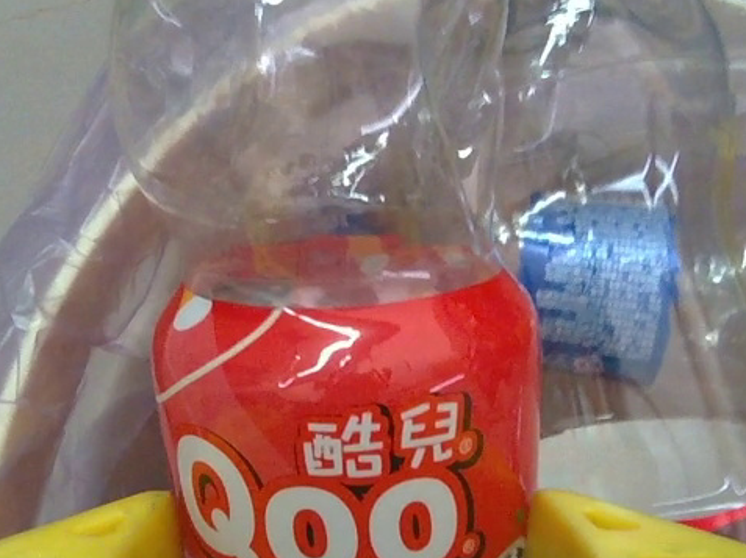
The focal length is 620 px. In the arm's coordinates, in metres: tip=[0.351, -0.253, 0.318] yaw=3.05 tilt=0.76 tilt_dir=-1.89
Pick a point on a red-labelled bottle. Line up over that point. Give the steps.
Red-labelled bottle: pixel (351, 454)
Where the gripper would land: (353, 524)
Gap right in the image: about -0.005 m
Gap up in the image: about 0.010 m
Image right, in the arm's axes = (cos(yaw), sin(yaw)) = (cos(3.05), sin(3.05)) = (-0.996, 0.091)
Image up, in the arm's axes = (-sin(yaw), cos(yaw)) = (-0.091, -0.996)
Move = gap right * image right + gap up * image up = -0.005 * (-0.996, 0.091) + 0.010 * (-0.091, -0.996) = (0.004, -0.010) m
New position = tip + move = (0.351, -0.253) + (0.004, -0.010) = (0.355, -0.263) m
Distance to move = sqrt(0.004^2 + (-0.010)^2) = 0.011 m
Lined up to begin with (within 0.02 m)? 0.011 < 0.02, so yes
